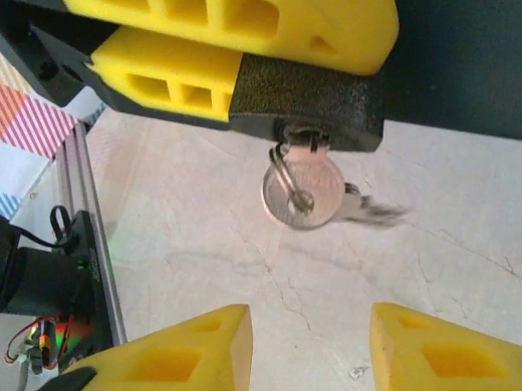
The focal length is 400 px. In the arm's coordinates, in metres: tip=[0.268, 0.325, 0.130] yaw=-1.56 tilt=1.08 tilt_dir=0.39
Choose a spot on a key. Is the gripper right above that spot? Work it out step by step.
Key: at (302, 188)
Where the gripper would land: (460, 355)
Error right in the picture ~ 0.012 m (measured parallel to the ground, though from here the point appears left of the landing spot)
Error up in the picture ~ 0.024 m
Picture right, in the arm's axes = (cos(yaw), sin(yaw)) = (cos(-1.56), sin(-1.56)) = (0.011, -1.000)
Picture up, in the arm's axes = (-sin(yaw), cos(yaw)) = (1.000, 0.011)
Move = error right * picture right + error up * picture up = 0.012 * (0.011, -1.000) + 0.024 * (1.000, 0.011) = (0.024, -0.012) m
Goal = tip + move = (0.268, 0.325) + (0.024, -0.012) = (0.292, 0.313) m
Distance to move = sqrt(0.024**2 + (-0.012)**2) = 0.027 m
Lined up (within 0.02 m)? 0.027 >= 0.02, so no
